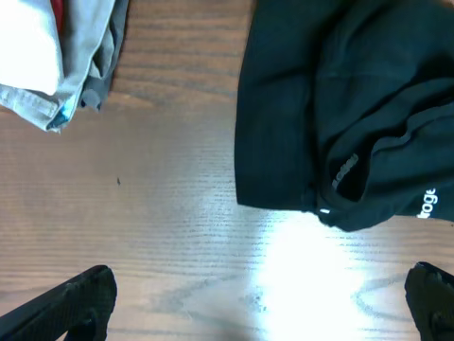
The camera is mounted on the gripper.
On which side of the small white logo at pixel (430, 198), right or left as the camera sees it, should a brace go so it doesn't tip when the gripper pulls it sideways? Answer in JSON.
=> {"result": "left"}
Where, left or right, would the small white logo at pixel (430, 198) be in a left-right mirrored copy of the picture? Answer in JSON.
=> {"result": "left"}
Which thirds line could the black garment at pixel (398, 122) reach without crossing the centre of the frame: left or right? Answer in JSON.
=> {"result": "right"}
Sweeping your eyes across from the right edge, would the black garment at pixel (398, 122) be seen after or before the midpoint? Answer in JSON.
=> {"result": "before"}
